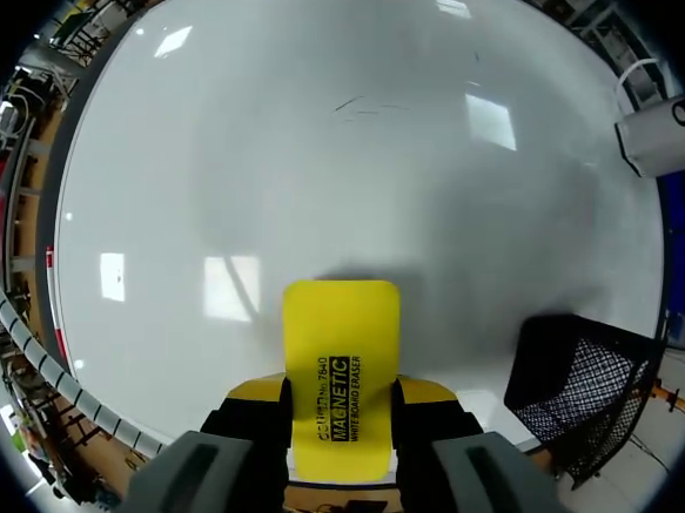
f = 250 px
[request] What's the range from the camera to the whiteboard at (314, 160), in mm? A rough figure will do.
[reply] around 134 millimeters
[request] Range to the surface at (508, 337), in mm? A rough figure will do.
[reply] around 132 millimeters
[request] Give the depth of the surface at (250, 68) relative to the camera. I need it in mm. A rough figure will do.
[reply] around 134 millimeters
[request] Is the surface at (472, 243) nearer to the camera than the surface at (322, 467), or the other way round?
[reply] the surface at (322, 467)
[request] The surface at (425, 221) — depth, in mm? A rough figure will do.
[reply] around 133 millimeters
[request] Estimate how far from the lens the surface at (382, 446) is. I need it in mm. A rough figure will do.
[reply] around 85 millimeters
[request] Estimate, in the real 3D scene, the distance from the surface at (382, 446) to the whiteboard at (314, 160). I need it in mm. A rough figure will do.
[reply] around 151 millimeters
[request] Now find how far the surface at (425, 221) is from the surface at (472, 243). I need it in mm. A rough figure will do.
[reply] around 33 millimeters
